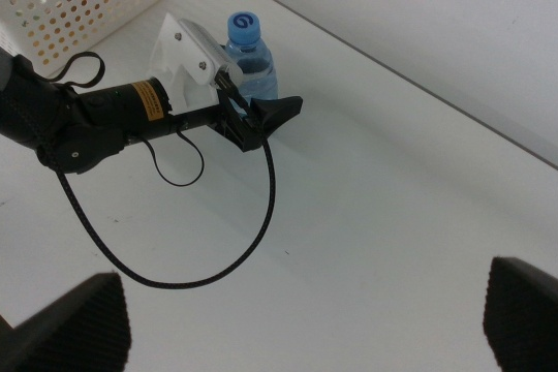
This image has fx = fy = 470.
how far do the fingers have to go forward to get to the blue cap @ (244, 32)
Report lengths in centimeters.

About 36.2 centimeters.

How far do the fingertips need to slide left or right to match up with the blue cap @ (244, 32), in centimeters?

Approximately 4.9 centimeters to the left.

